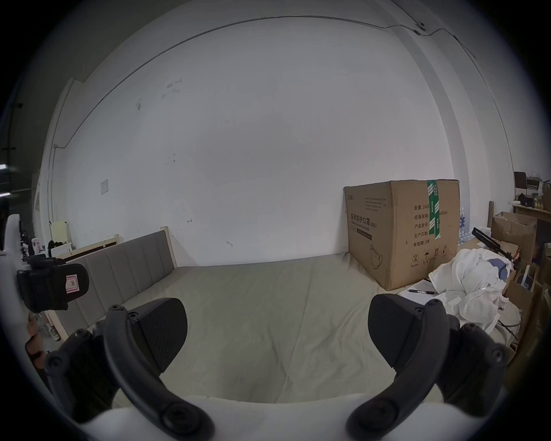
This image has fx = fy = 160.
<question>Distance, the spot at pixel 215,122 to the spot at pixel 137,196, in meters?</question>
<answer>about 1.070 m</answer>
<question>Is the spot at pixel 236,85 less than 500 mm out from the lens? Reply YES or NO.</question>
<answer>NO</answer>
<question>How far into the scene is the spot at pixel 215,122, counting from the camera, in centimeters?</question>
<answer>about 112.3 cm</answer>
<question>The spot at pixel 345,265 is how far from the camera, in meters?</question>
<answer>about 0.941 m</answer>
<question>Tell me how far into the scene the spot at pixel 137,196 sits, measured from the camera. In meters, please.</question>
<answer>about 1.260 m</answer>
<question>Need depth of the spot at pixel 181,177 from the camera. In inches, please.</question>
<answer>about 47.4 in</answer>
